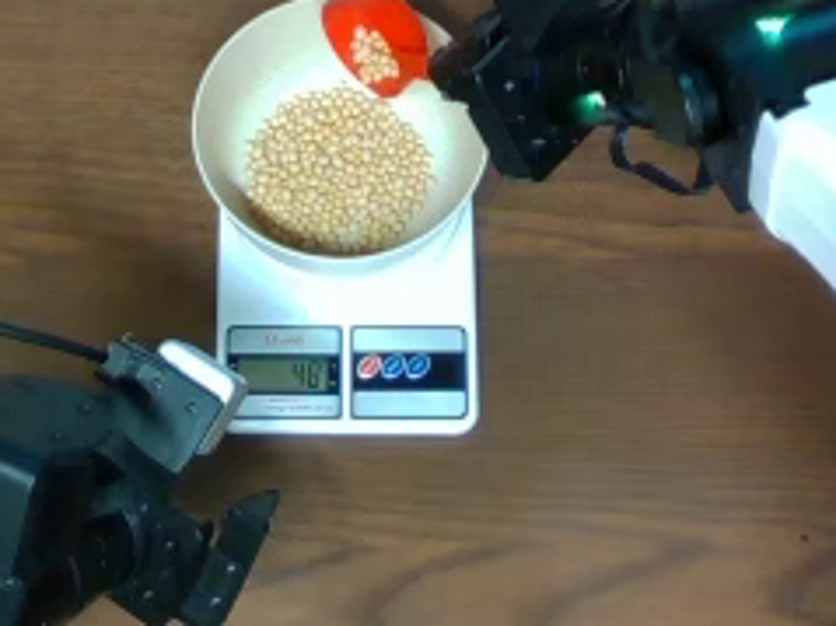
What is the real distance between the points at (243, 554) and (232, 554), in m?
0.006
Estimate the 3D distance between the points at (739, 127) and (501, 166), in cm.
18.6
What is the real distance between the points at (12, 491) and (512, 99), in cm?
29.8
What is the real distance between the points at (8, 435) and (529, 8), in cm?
32.0
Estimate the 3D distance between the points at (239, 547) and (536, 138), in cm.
23.5
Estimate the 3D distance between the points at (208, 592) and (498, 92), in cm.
26.8
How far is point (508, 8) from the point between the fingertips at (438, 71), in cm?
8.3
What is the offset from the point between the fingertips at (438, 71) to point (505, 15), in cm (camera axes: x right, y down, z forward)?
2.2, -1.2, -8.2
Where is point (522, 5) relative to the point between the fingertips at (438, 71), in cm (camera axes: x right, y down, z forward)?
2.9, -1.6, -8.4
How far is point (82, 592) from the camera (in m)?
0.692
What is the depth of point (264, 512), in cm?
76.4
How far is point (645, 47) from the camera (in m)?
0.672
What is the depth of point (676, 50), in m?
0.621
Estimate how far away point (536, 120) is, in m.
0.740
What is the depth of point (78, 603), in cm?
69.3
